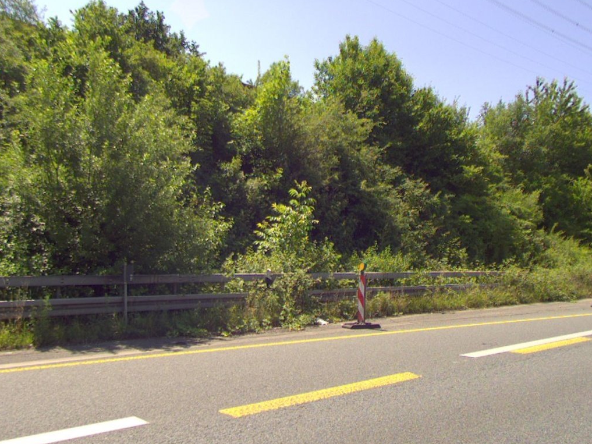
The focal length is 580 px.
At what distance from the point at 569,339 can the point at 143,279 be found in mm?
8492

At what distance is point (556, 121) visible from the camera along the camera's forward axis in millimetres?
45058

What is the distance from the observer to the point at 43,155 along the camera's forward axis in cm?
1237

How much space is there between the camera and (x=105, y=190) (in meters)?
11.7

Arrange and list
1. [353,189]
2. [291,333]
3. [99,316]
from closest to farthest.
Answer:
[99,316] → [291,333] → [353,189]

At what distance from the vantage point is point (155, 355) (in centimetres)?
891

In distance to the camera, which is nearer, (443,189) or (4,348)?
(4,348)

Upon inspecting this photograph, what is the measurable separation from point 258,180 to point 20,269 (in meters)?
8.82

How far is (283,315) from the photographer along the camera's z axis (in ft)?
43.7

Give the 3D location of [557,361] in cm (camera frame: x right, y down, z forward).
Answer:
(390, 202, 883)

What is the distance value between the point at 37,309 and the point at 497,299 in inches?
624

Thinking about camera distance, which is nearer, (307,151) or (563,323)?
(563,323)

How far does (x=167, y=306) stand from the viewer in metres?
12.0

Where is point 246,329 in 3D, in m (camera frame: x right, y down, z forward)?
(-1.06, 2.21, 12.17)

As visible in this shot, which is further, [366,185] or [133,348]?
[366,185]

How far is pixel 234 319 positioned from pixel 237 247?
475cm

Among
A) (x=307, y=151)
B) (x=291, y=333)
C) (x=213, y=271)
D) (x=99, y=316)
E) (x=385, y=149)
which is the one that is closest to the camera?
(x=99, y=316)

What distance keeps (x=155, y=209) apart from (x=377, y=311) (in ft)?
22.4

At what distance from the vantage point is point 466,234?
89.6ft

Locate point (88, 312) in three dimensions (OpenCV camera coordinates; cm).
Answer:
(-398, 167, 1076)

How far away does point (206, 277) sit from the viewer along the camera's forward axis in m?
13.0

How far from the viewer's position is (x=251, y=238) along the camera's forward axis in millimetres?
17990

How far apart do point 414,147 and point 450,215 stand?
12.4ft
